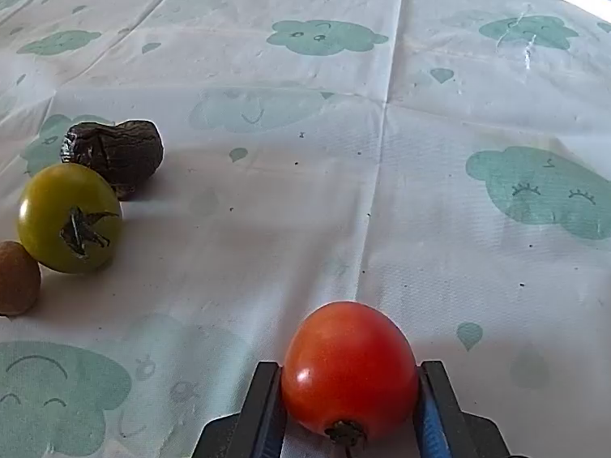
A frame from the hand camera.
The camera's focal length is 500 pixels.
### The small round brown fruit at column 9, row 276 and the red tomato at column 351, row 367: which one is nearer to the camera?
The closer one is the red tomato.

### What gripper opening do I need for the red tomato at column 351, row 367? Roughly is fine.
Just about 3 cm.

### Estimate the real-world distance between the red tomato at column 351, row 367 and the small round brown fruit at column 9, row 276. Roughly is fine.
About 11 cm.

